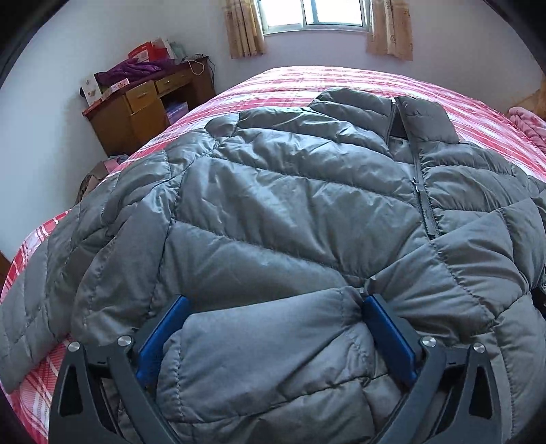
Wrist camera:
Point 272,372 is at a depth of 2.7 inches.
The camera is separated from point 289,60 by 54.1 inches.
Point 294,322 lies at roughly 3.3 inches from the camera.
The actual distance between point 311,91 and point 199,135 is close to 13.5 inches.
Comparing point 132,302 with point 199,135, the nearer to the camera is point 132,302.
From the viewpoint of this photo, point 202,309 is 4.1 inches away.
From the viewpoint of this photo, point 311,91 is 15.7 inches away.
